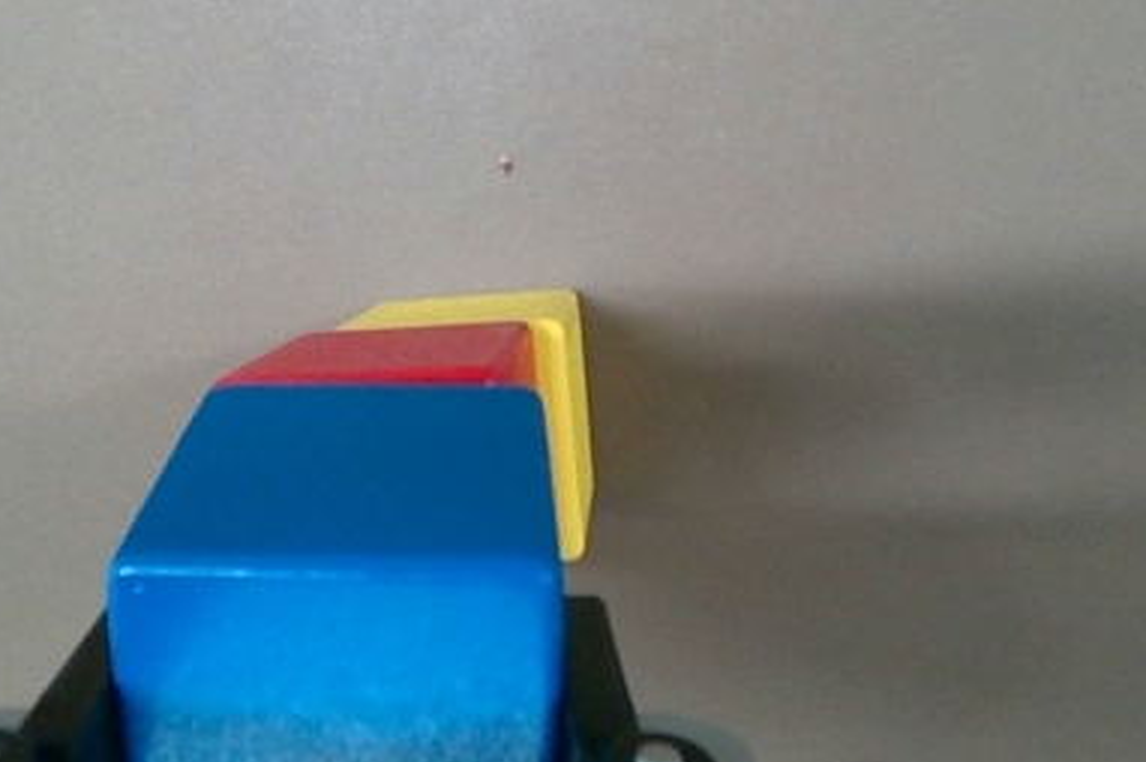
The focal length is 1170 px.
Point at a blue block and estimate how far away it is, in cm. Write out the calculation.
Location: (334, 565)
Edges: (118, 652), (559, 652)
Span in pixels = 559 - 118 = 441 px
True span ≈ 4.8 cm
Distance from the camera = focal length * true span / span in pixels = 1170 * 4.8 / 441 = 12.7 cm
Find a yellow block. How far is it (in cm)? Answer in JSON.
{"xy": [562, 310], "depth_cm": 25.9}
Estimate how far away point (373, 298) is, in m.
0.285
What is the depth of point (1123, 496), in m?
0.258
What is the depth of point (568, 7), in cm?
27.0
